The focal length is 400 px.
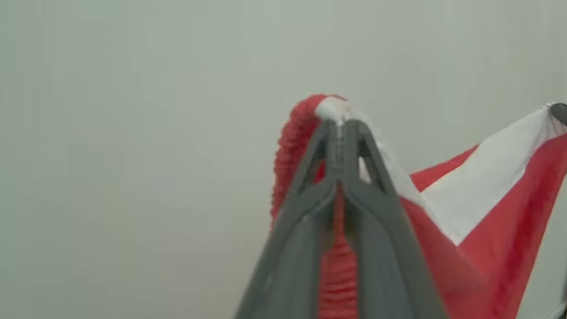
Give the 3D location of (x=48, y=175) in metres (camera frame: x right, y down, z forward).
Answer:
(-0.169, 0.011, 0.308)

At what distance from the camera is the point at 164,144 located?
1.175ft

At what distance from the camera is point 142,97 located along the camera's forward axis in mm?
336

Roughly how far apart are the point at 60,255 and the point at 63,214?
0.102 feet

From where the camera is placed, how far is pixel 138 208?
357 millimetres

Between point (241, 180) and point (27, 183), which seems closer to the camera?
point (27, 183)

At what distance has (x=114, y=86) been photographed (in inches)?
12.69

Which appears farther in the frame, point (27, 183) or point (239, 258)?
point (239, 258)

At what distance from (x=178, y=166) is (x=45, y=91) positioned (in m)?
0.12

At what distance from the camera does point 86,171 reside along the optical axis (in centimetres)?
32.5

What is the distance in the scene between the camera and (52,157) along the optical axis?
0.31m

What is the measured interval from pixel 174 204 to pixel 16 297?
0.421 feet

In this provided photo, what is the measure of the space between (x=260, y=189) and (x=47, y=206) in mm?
183

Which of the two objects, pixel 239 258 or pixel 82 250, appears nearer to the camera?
pixel 82 250

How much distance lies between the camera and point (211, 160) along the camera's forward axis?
1.264ft

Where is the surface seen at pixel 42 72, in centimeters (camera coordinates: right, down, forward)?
(-16.8, -6.2, 29.2)

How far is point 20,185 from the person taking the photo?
29.9cm
